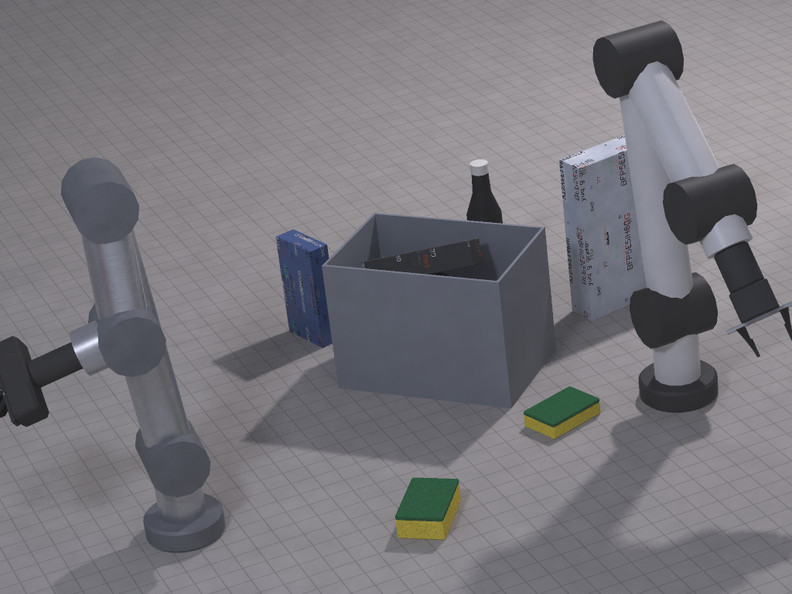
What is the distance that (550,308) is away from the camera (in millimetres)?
3867

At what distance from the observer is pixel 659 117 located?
3.465 m

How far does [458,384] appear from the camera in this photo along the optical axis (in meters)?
3.770

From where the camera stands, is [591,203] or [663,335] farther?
[591,203]

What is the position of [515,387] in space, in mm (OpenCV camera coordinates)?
(187, 142, 3757)

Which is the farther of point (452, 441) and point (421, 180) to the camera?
point (421, 180)

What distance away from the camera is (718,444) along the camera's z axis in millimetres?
3582

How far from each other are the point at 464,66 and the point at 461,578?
1.971 m

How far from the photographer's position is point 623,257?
13.047ft

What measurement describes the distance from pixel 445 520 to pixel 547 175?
1.257 meters

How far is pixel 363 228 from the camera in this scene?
12.763 feet

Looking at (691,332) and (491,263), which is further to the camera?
(491,263)

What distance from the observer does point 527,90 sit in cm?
493.1

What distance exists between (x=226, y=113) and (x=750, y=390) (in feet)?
5.440

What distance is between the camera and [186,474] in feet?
11.256

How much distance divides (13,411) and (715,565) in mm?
983

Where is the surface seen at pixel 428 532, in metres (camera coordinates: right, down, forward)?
(0.047, 0.336, 3.426)

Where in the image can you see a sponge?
[428,508]
